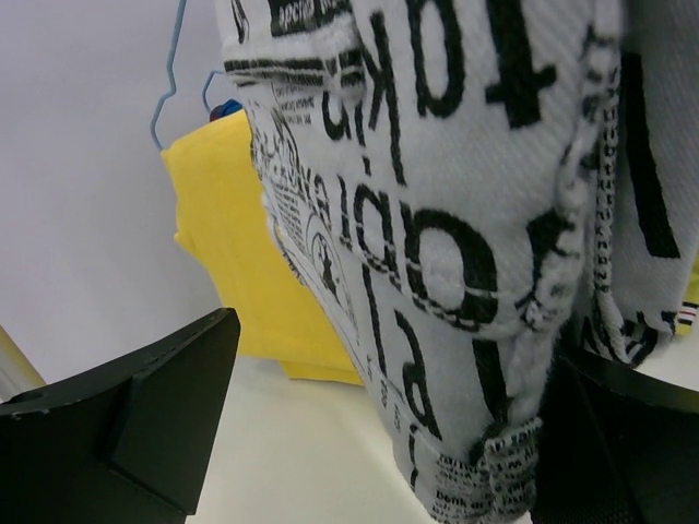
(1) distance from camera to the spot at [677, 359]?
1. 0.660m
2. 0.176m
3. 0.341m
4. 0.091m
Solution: 3. 0.341m
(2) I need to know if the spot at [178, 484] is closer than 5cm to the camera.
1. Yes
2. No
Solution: 2. No
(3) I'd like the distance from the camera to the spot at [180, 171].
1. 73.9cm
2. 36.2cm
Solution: 2. 36.2cm
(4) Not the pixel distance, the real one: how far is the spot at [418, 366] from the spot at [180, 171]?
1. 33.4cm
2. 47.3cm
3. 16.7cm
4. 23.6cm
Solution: 1. 33.4cm
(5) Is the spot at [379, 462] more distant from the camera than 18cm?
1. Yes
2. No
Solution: 1. Yes
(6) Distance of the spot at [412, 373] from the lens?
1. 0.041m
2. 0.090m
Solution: 2. 0.090m
